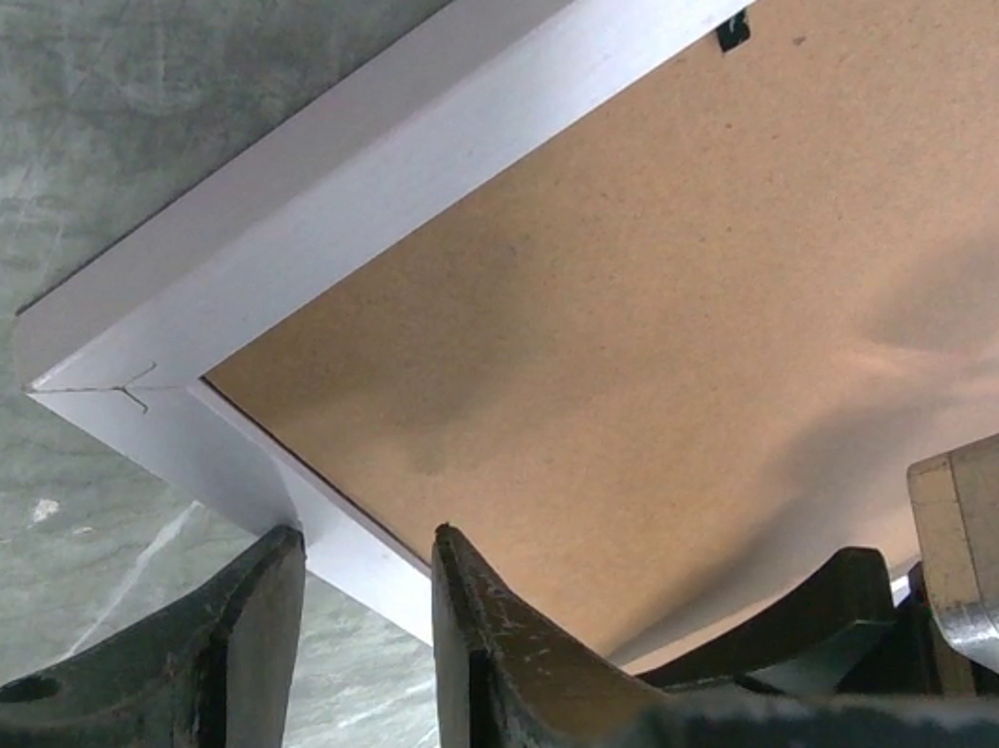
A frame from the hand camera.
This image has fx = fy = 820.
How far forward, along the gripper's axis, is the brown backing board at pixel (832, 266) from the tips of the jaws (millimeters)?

That'd be 46 mm.

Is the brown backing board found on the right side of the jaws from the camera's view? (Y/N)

Y

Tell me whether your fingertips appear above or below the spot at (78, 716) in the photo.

In the photo, the fingertips are above the spot at (78, 716).

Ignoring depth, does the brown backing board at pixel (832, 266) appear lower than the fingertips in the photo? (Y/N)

N.

